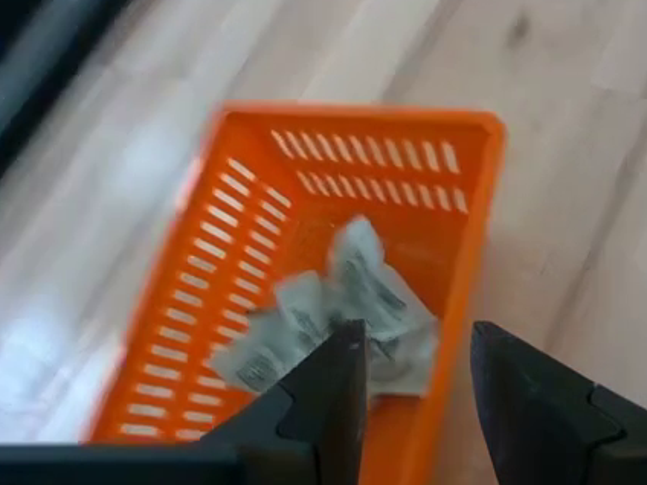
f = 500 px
### How far back from the lens is pixel x=60, y=232? A rough figure will do.
Its depth is about 12 inches.

### Pixel x=560, y=138 is it farther from camera than pixel x=490, y=118?
Yes.

### How much farther off is pixel x=179, y=52 than pixel x=547, y=238? A rough figure will do.
It's 5 inches deeper.

### I need the actual distance from pixel x=179, y=52 to the orange basket located at x=237, y=267, not the on-screen one. A rough figure will do.
I'd say 7 inches.

### the depth at the orange basket located at x=237, y=267? A rough figure will do.
About 8 inches from the camera.

### how far apart pixel x=560, y=138 and pixel x=251, y=368
A rough figure will do.
approx 6 inches

